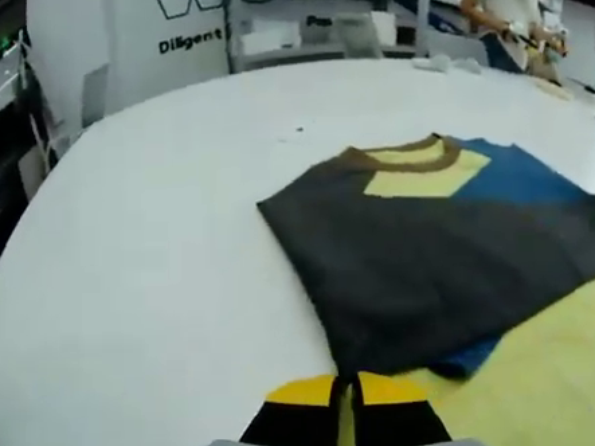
Can you see whether the spot at pixel 431,261 or the broad white round desk at pixel 151,231 is farther from the camera? Answer: broad white round desk at pixel 151,231
Is the spot at pixel 332,14 nearer the camera than the spot at pixel 312,292 is? Answer: Nope.
Could you estimate how far the spot at pixel 458,18 is from the camera, in millimeters? Number only. Answer: 2329
For the spot at pixel 400,81 and the spot at pixel 148,263, whose distance to the camera is larger? Answer: spot at pixel 400,81
need distance the broad white round desk at pixel 151,231 to the spot at pixel 148,263
[millimeters] Number only. Answer: 39
What depth does the camera see the spot at pixel 231,85 at, in millimeters? Number only. Answer: 647
